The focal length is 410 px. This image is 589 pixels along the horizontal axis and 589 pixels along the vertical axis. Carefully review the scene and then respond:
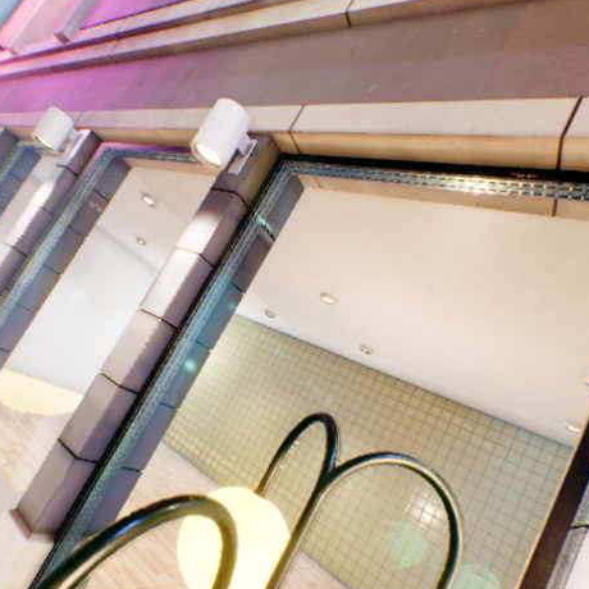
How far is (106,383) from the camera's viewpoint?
286 centimetres

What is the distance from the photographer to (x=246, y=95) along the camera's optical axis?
12.4 ft

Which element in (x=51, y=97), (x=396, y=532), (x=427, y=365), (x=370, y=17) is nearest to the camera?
(x=370, y=17)

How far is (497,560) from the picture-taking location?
726 cm

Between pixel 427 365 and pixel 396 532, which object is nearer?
pixel 427 365

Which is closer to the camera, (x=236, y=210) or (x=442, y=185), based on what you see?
(x=442, y=185)

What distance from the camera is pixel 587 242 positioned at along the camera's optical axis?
3054 millimetres

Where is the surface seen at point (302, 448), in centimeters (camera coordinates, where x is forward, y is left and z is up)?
(965, -18, -378)

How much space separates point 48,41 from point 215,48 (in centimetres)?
430

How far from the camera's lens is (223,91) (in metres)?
3.99

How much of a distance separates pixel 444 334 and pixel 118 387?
4.49 metres

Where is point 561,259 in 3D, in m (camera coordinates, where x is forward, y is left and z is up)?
(3.33, -1.99, 0.24)

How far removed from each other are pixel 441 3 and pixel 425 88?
69 centimetres

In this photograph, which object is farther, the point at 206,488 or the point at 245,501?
the point at 206,488

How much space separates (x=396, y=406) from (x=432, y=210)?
6706 mm

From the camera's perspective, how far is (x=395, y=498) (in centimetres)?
837

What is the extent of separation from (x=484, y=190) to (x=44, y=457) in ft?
22.2

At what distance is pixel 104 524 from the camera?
2.95 m

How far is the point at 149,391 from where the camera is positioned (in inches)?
115

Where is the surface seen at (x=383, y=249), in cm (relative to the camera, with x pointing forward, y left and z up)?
(450, -92, 45)

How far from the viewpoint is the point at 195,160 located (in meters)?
4.20

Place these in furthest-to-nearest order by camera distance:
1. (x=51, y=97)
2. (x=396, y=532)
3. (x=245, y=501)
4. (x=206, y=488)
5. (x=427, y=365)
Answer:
(x=206, y=488) > (x=396, y=532) > (x=427, y=365) > (x=51, y=97) > (x=245, y=501)

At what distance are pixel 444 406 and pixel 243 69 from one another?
7.60 m
